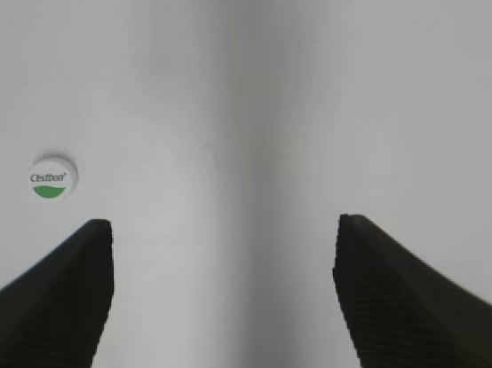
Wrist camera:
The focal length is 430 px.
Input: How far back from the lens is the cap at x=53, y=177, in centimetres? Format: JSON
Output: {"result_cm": 29.8}
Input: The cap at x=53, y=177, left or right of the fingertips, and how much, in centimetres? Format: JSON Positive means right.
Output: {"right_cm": -11.4}
